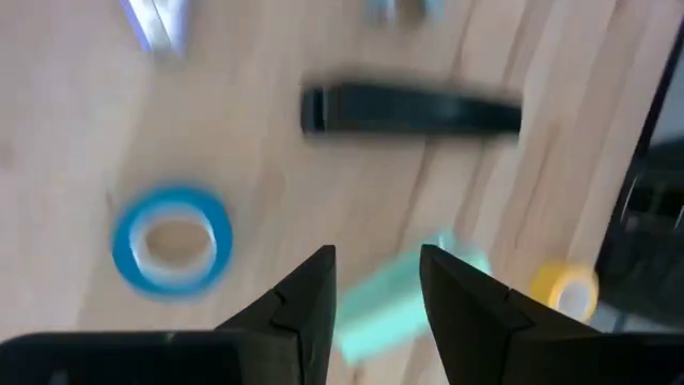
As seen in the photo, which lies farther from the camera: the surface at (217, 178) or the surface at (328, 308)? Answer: The surface at (217, 178) is further away.
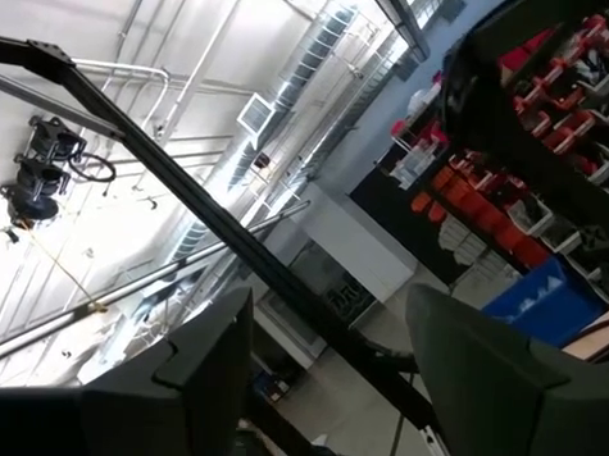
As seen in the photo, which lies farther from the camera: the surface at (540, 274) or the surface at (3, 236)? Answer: The surface at (3, 236) is further away.
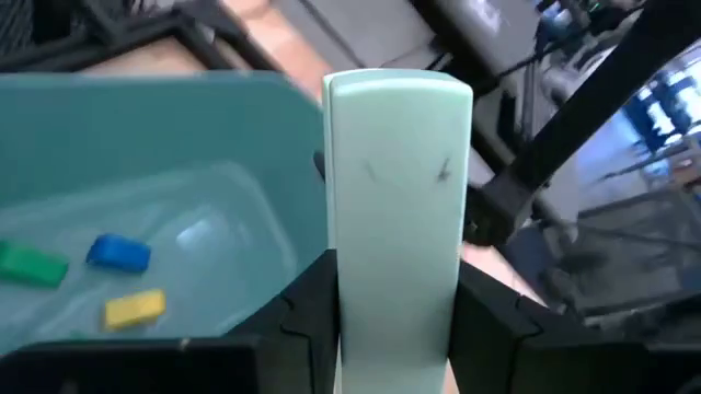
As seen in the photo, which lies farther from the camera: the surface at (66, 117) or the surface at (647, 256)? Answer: The surface at (647, 256) is further away.
